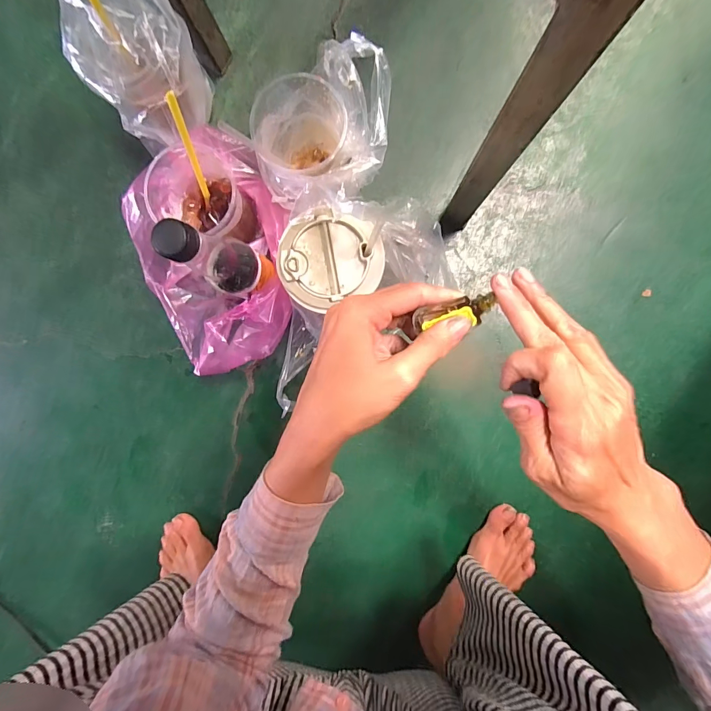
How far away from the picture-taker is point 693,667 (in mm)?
227

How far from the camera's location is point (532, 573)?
48.2cm

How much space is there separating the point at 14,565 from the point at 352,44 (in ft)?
2.61

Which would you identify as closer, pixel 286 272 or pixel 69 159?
pixel 286 272

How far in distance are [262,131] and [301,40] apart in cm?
19.5

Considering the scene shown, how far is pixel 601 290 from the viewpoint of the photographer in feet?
1.55

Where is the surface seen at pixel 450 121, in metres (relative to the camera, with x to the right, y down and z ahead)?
(0.121, -0.298, 0.470)

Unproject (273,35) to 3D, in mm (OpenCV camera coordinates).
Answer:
(-106, -415, 478)

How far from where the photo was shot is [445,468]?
49.5cm

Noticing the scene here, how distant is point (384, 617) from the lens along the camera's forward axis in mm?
517

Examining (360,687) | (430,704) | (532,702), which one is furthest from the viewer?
(360,687)

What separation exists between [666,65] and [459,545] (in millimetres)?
659

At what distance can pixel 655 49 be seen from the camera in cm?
45.1

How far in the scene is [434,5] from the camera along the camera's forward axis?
1.540 ft

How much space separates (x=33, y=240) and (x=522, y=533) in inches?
30.33

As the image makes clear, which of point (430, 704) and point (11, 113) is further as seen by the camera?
point (11, 113)

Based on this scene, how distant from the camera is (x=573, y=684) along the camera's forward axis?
9.30 inches

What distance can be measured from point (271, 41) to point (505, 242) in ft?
1.31

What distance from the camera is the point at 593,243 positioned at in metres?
0.47

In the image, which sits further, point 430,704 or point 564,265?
point 564,265

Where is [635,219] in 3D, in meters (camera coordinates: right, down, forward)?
(0.350, -0.170, 0.461)

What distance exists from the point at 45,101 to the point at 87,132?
0.08m

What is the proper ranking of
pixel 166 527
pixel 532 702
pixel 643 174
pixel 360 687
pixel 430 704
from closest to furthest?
1. pixel 532 702
2. pixel 430 704
3. pixel 360 687
4. pixel 643 174
5. pixel 166 527
